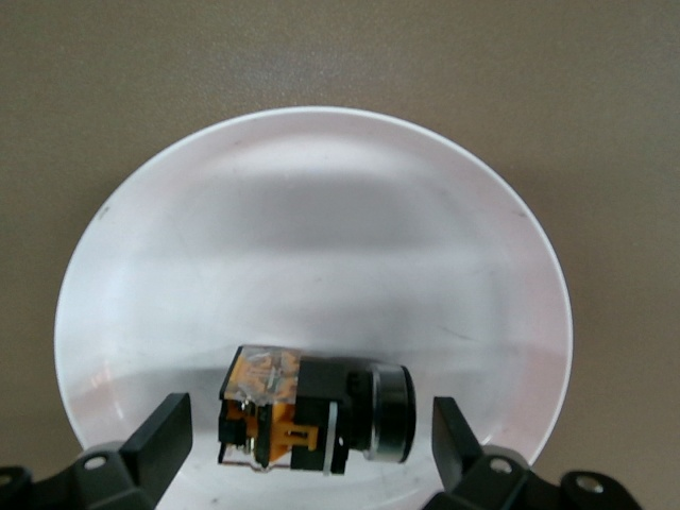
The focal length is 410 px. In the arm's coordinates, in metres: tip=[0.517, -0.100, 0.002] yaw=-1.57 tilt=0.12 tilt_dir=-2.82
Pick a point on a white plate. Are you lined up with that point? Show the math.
White plate: at (338, 231)
Going straight down, the gripper lands at: (315, 406)
Gap right in the image ≈ 0.010 m
Gap up in the image ≈ 0.070 m
Image right, in the arm's axes = (cos(yaw), sin(yaw)) = (cos(-1.57), sin(-1.57)) = (0.001, -1.000)
Image up, in the arm's axes = (-sin(yaw), cos(yaw)) = (1.000, 0.001)
Move = gap right × image right + gap up × image up = 0.010 × (0.001, -1.000) + 0.070 × (1.000, 0.001) = (0.070, -0.010) m
New position = tip + move = (0.517, -0.100) + (0.070, -0.010) = (0.587, -0.110) m
Length of the move = √(0.070² + (-0.010)²) = 0.071 m
Lined up (within 0.02 m)? 0.071 ≥ 0.02, so no
